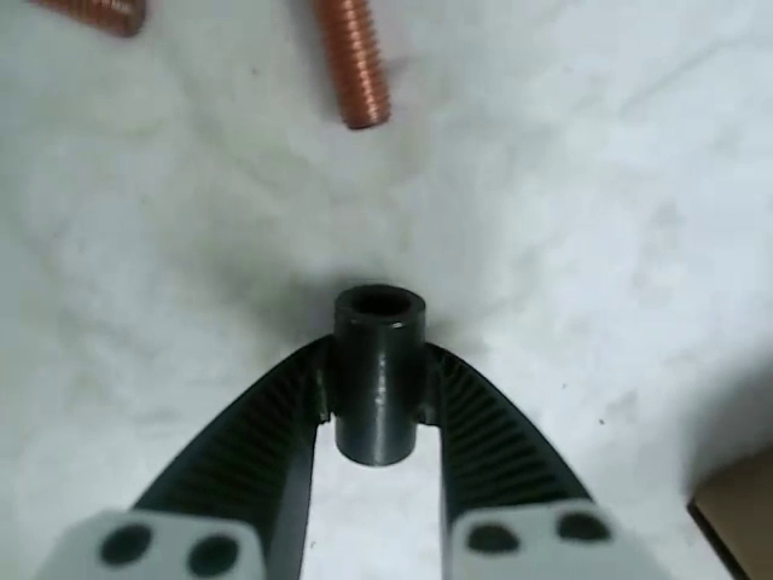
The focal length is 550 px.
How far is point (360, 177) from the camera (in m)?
0.109
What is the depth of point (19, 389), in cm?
12.4
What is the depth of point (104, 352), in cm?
12.2
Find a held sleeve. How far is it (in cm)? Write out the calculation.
Pixel: (381, 417)
Opposite edges: (367, 284), (383, 466)
Apparent size = sqrt((383 - 367)^2 + (466 - 284)^2) = 183 px
Physical size: about 3.9 cm
Depth = focal length * physical size / apparent size = 550 * 3.9 / 183 = 11.7 cm
